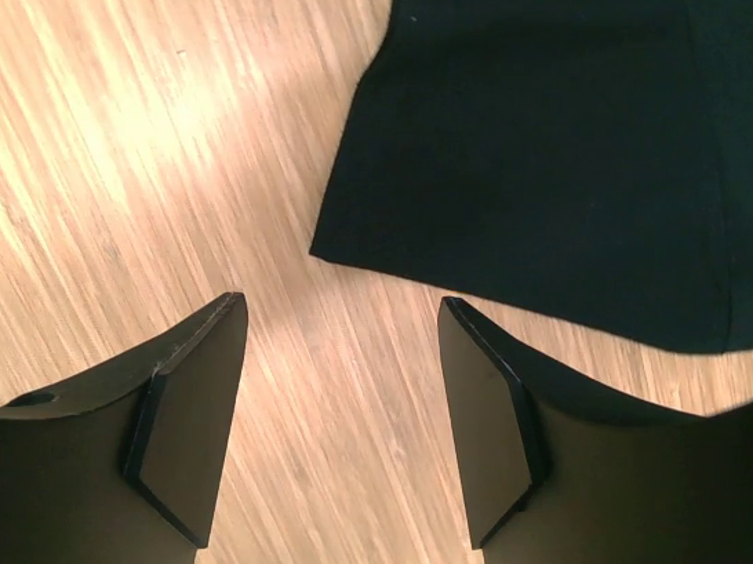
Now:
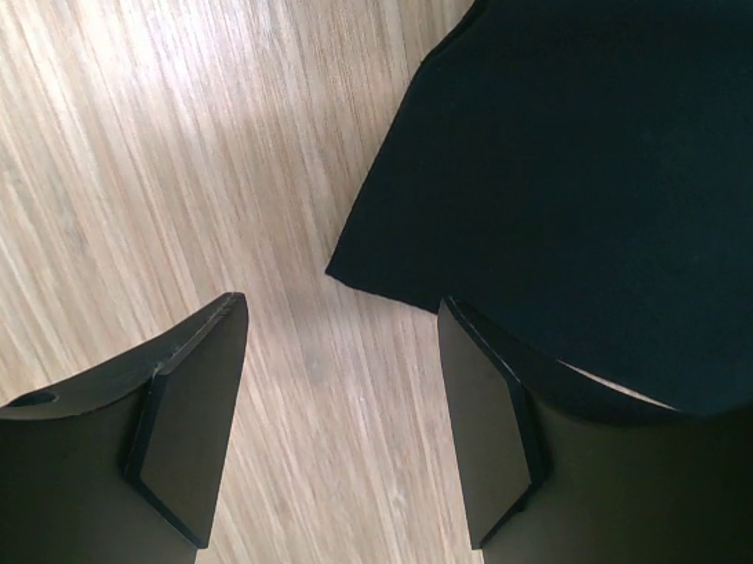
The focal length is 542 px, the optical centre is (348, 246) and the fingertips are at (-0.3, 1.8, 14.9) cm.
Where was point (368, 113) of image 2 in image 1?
[325, 128]
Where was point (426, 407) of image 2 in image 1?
[408, 361]
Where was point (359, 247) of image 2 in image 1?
[332, 230]
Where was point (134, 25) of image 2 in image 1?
[146, 83]
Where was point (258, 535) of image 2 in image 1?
[283, 504]
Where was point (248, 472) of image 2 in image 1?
[268, 441]
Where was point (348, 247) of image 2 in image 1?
[324, 231]
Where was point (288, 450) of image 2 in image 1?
[299, 416]
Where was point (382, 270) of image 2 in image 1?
[352, 245]
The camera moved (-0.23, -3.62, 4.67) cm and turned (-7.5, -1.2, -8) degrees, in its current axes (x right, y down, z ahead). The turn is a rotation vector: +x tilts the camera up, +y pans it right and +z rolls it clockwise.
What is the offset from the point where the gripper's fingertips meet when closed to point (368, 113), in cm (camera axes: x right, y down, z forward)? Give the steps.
Same point in image 1: (325, 128)
Lens distortion: small
With the camera's turn undone = (325, 128) rotated by (7.5, 1.2, 8) degrees = (358, 50)
Disparity in y = 50 - 113 = -63 px
Pixels from centre = 50 - 246 = -196 px
Depth = (focal length * move down - pixels from centre * move ahead) / disparity = (542 * (-3.62) - (-196) * 4.67) / (-63) = (-1962.04 - (-915.32)) / (-63) = -1046.72 / (-63) = 16.6 cm
Right of the camera = (x - centre x) * depth / focal length = (368 - 348) * 16.6 / 542 = 0.6 cm
Down from the camera = (y - centre y) * depth / focal length = (113 - 246) * 16.6 / 542 = -4.1 cm
From the fingertips = (right, down, depth) - fingertips = (0.6, -4.1, 16.6) - (-0.3, 1.8, 14.9) = (0.9, -5.9, 1.7) cm
Is that point where the fingertips would close? no
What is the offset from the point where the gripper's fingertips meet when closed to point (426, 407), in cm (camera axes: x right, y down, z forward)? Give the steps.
Same point in image 1: (408, 361)
Lens distortion: small
With the camera's turn undone = (408, 361) rotated by (7.5, 1.2, 8) degrees = (407, 297)
Disparity in y = 297 - 407 = -110 px
Pixels from centre = 297 - 246 = 51 px
Depth = (focal length * move down - pixels from centre * move ahead) / disparity = (542 * (-3.62) - 51 * 4.67) / (-110) = (-1962.04 - 238.17) / (-110) = -2200.21 / (-110) = 20.0 cm
Right of the camera = (x - centre x) * depth / focal length = (426 - 348) * 20.0 / 542 = 2.9 cm
Down from the camera = (y - centre y) * depth / focal length = (407 - 246) * 20.0 / 542 = 5.9 cm
From the fingertips = (right, down, depth) - fingertips = (2.9, 5.9, 20.0) - (-0.3, 1.8, 14.9) = (3.2, 4.1, 5.1) cm
Is that point where the fingertips would close? no
